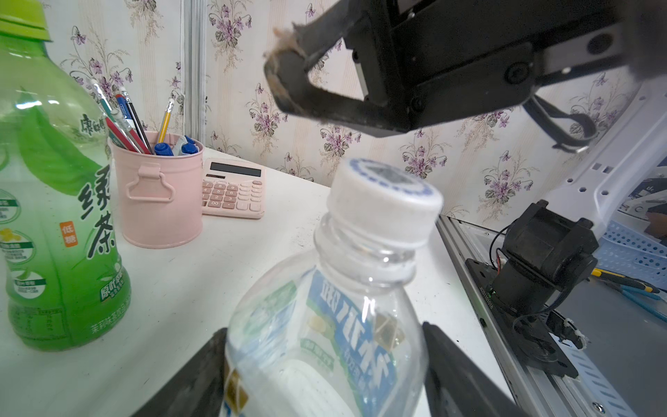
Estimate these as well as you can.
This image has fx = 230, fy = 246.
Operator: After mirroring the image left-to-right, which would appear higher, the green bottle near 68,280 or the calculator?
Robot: The calculator
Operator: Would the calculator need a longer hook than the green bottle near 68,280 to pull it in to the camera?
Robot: Yes
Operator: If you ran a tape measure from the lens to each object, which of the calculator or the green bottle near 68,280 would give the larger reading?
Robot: The calculator
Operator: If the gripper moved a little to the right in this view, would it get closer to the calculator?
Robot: No
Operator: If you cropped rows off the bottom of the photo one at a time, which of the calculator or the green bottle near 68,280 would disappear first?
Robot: The green bottle
